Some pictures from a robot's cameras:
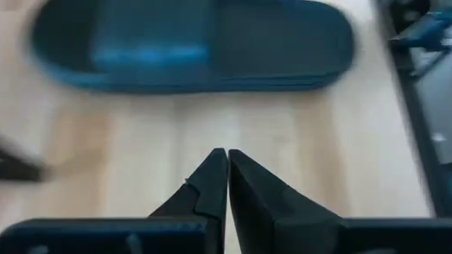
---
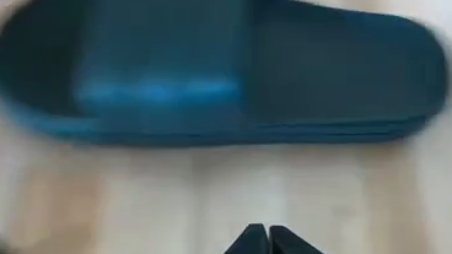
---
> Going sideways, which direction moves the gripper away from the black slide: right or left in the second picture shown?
right
